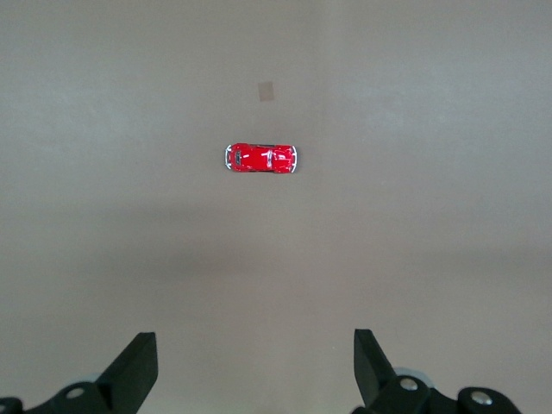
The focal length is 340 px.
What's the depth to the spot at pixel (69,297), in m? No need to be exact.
0.63
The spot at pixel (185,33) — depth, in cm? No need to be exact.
53
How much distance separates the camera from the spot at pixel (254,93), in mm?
543
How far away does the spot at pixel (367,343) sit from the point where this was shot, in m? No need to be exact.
0.13
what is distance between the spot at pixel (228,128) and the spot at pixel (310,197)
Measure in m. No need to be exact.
0.18
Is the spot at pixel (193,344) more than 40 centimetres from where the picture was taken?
Yep
